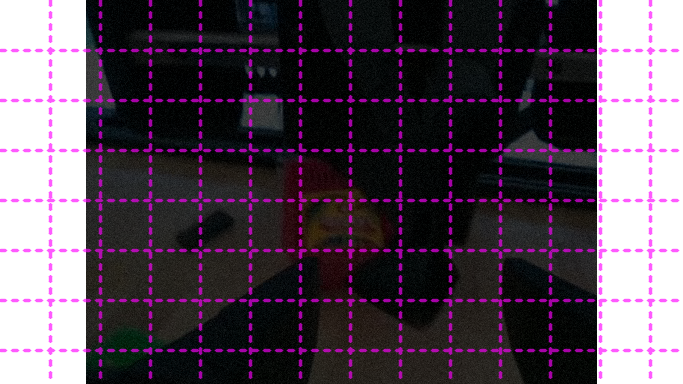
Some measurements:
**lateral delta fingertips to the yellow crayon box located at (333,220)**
4.4 cm to the left.

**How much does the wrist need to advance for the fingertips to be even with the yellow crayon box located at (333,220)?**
32.4 cm.

